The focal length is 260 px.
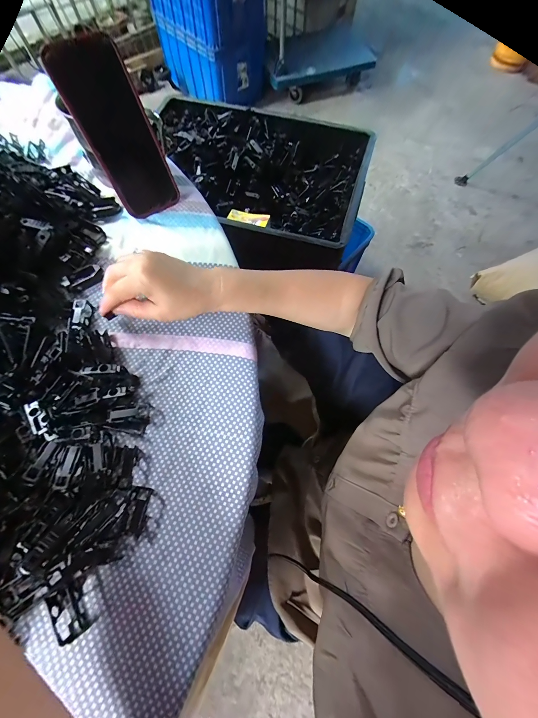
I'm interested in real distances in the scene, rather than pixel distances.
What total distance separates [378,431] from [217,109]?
953mm

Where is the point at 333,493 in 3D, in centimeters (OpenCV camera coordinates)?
(7.3, 15.2, 30.0)

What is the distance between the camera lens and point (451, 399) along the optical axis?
219 mm

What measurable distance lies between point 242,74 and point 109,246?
2192 millimetres

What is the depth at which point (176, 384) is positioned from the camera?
0.960 feet

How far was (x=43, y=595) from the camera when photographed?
0.718 feet

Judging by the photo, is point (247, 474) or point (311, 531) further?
point (311, 531)

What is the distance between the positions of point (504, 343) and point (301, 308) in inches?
7.64

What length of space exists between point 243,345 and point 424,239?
1574mm

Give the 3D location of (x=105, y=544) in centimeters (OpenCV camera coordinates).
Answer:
(-14.3, 16.1, 23.1)

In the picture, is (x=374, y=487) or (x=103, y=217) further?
(x=103, y=217)

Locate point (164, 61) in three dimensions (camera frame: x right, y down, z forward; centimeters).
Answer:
(-73.5, -209.7, 186.7)

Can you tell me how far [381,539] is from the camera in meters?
0.241

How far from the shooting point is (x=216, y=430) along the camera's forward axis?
0.275 meters

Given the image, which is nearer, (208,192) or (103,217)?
(103,217)

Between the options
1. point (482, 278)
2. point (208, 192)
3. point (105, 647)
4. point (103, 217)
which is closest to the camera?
point (105, 647)

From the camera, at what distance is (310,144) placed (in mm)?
746

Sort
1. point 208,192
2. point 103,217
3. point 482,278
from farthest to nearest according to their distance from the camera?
point 482,278 → point 208,192 → point 103,217

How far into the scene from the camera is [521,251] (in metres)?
1.612

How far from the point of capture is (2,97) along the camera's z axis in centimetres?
46.5

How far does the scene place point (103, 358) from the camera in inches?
11.55

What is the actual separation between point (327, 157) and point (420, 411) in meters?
0.819

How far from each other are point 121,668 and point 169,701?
4.5 cm
